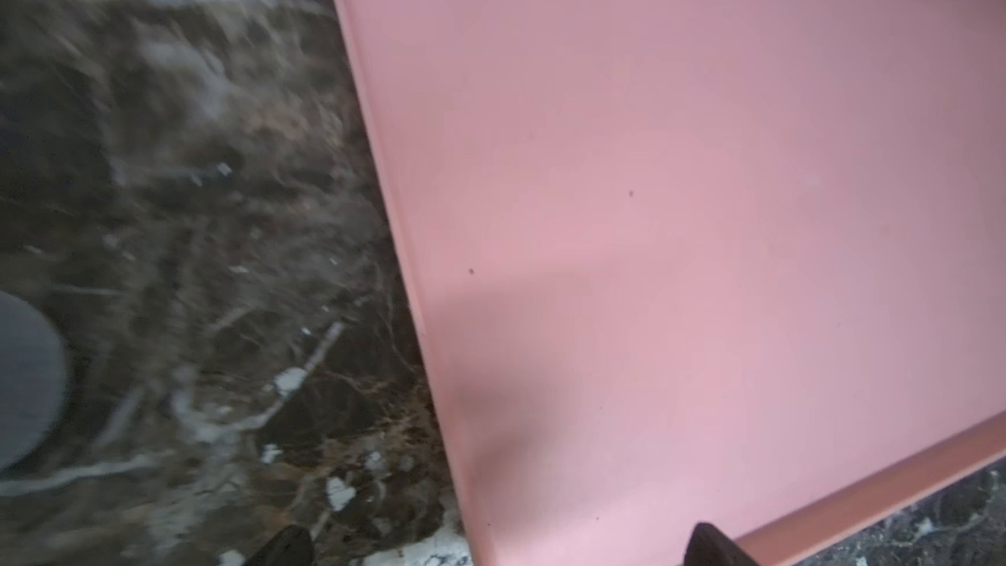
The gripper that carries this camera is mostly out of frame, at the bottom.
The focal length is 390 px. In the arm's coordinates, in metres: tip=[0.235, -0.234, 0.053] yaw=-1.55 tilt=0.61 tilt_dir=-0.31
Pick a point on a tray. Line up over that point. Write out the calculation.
Tray: at (726, 222)
Going straight down, the gripper lands at: (469, 507)
Gap right in the image ≈ 0.111 m
Gap up in the image ≈ 0.100 m
Image right, in the arm's axes = (cos(yaw), sin(yaw)) = (cos(-1.55), sin(-1.55)) = (0.021, -1.000)
Image up, in the arm's axes = (-sin(yaw), cos(yaw)) = (1.000, 0.021)
Move = gap right * image right + gap up * image up = 0.111 * (0.021, -1.000) + 0.100 * (1.000, 0.021) = (0.102, -0.109) m
New position = tip + move = (0.235, -0.234) + (0.102, -0.109) = (0.337, -0.343) m
Length of the move = sqrt(0.102^2 + (-0.109)^2) = 0.149 m
Already lined up (within 0.02 m)? 0.149 >= 0.02, so no
